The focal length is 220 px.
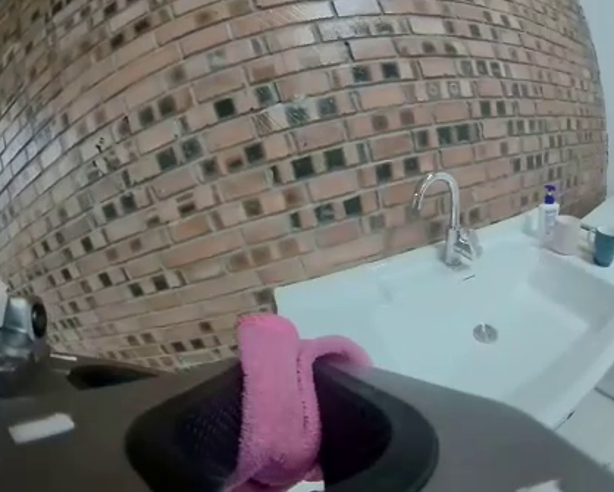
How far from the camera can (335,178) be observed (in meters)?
0.505

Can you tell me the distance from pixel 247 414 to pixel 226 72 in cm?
56.5

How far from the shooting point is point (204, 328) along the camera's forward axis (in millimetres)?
594

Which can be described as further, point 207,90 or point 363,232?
point 363,232

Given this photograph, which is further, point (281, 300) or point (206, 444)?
point (281, 300)

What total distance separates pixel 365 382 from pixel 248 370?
0.044 metres

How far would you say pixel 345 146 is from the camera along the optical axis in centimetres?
48.3

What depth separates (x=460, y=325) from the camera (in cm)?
41.3

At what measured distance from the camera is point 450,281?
1.644ft

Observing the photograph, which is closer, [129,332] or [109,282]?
[109,282]

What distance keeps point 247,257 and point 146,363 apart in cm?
58.3

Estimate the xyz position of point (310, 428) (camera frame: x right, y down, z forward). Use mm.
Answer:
(3, 73, 73)

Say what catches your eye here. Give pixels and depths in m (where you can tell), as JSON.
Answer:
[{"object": "cup", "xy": [602, 246]}, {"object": "faucet", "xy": [453, 248], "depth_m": 0.523}, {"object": "cloth", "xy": [273, 395], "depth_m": 0.074}]

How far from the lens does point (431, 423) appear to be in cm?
4.1

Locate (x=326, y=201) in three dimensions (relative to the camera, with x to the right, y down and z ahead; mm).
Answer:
(48, -104, 521)

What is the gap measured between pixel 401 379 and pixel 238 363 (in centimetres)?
6.1

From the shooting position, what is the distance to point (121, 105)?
1.200ft

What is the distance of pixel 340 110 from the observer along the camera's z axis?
1.494ft
